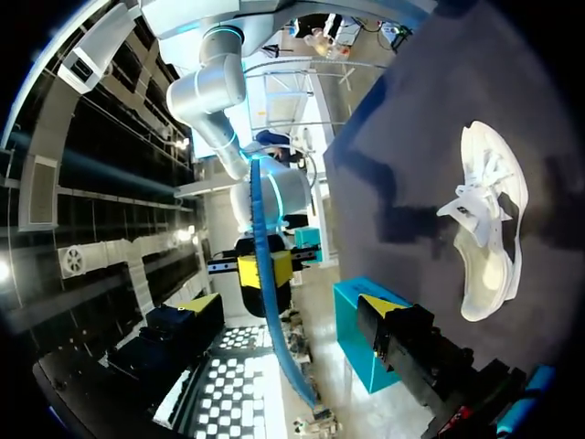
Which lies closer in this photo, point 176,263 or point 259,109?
point 259,109

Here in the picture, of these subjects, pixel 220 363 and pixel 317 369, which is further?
pixel 220 363

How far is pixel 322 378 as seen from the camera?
5802mm

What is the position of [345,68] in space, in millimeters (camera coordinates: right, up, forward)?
(666, 1921, 1737)

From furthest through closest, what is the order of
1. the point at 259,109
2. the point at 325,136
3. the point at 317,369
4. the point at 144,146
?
the point at 317,369 > the point at 144,146 > the point at 259,109 > the point at 325,136

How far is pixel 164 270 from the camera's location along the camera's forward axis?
6.055 meters

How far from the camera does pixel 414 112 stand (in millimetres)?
320

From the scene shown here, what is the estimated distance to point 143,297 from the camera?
452.2 cm

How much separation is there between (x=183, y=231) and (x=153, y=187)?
109.51 inches

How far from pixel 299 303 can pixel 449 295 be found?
8.660 m

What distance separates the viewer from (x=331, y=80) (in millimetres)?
2201

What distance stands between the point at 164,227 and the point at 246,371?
7.134 meters

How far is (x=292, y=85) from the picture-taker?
9.246ft

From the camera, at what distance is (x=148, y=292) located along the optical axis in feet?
15.851

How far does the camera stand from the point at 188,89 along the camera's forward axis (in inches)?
11.76

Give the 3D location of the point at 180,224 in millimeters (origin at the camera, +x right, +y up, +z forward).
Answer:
(-4847, -19, 7515)

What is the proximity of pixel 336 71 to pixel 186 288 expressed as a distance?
8685 mm
